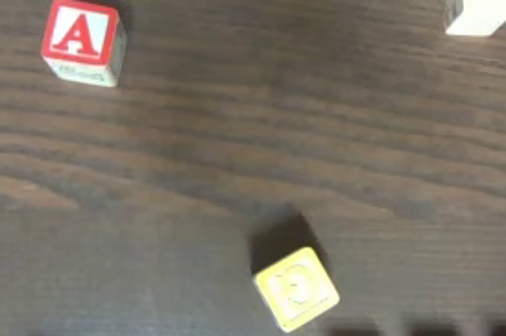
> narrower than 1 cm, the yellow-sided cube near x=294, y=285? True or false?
False
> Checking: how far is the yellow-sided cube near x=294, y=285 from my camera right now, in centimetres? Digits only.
27.9
